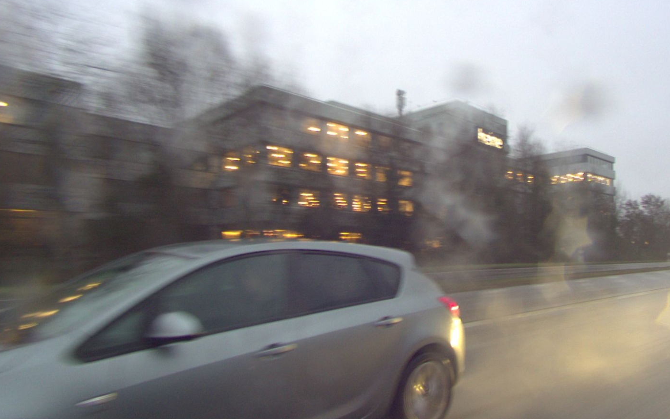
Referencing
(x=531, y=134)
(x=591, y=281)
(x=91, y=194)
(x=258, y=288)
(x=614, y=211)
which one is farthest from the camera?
(x=614, y=211)

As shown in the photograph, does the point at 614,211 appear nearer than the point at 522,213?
No

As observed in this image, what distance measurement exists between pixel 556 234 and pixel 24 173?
46.7 meters

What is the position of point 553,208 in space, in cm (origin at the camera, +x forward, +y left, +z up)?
(4993, -2358, 8)

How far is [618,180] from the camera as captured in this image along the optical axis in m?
55.4

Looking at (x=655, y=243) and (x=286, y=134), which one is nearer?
(x=286, y=134)

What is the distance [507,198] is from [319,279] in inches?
1533

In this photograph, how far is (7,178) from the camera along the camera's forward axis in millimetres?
16758

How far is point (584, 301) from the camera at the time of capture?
10.8m

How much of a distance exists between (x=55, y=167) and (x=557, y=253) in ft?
139

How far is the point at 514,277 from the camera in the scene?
55.4 ft

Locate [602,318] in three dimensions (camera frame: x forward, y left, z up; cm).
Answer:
(824, -484, -190)

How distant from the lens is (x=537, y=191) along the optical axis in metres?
48.0

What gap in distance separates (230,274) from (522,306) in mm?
9112

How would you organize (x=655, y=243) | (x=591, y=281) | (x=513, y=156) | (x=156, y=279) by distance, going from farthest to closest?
(x=655, y=243), (x=513, y=156), (x=591, y=281), (x=156, y=279)

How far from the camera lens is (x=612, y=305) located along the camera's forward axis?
1001 centimetres

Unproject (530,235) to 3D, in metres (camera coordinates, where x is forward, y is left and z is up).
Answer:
(45.91, -19.43, -2.43)

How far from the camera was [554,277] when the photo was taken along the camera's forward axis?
684 inches

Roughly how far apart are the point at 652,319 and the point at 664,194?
271 feet

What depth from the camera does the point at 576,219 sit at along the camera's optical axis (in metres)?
51.9

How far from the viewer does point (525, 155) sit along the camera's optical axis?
4599 centimetres

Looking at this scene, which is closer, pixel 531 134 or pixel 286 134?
pixel 286 134

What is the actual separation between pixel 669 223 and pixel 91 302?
85.2 meters
